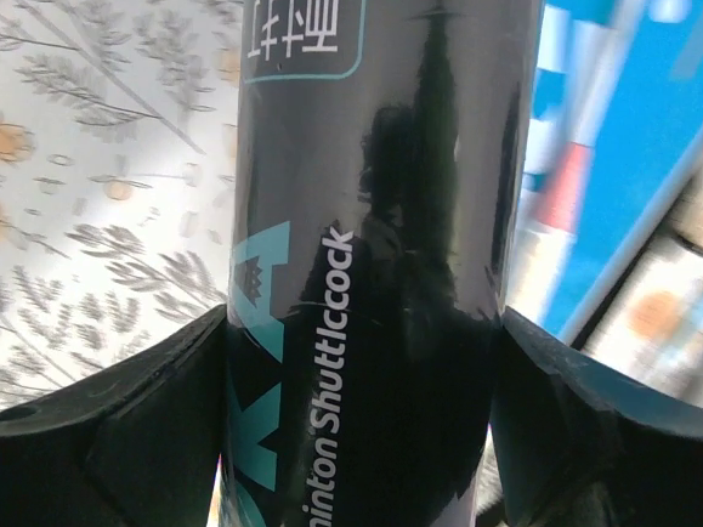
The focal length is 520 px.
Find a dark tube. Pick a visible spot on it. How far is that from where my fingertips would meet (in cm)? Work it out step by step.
Where the fingertips would meet: at (366, 313), depth ≈ 14.9 cm
Dark tube: at (391, 32), depth ≈ 9.2 cm
Ahead = object depth − fingertip depth = 9.2 − 14.9 = -5.7 cm
Right of the fingertips ≈ 0.5 cm
Down from the fingertips ≈ -5.7 cm
Distance = √(ahead² + right² + down²) = √((-5.7)² + 0.5² + (-5.7)²) = 8.1 cm
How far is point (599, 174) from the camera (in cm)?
29.3
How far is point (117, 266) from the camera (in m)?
0.25
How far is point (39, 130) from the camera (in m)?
0.22
